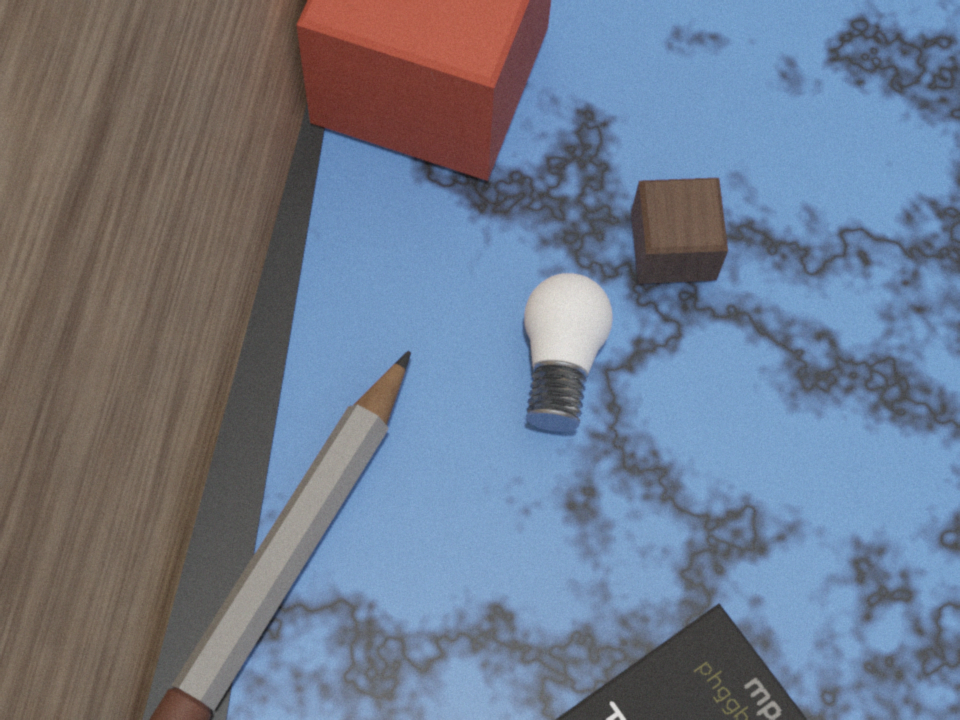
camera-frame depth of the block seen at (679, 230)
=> Roughly 35.8 centimeters
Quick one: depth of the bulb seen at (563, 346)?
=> Roughly 34.9 centimeters
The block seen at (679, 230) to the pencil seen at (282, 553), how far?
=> Roughly 11.0 centimeters
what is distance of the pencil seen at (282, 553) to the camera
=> Roughly 33.7 centimeters
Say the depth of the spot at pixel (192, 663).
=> Roughly 32.9 centimeters
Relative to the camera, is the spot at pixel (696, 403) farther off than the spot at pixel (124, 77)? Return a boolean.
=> True
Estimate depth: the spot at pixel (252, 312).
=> Roughly 36.7 centimeters
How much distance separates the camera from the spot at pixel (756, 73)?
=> Roughly 39.4 centimeters
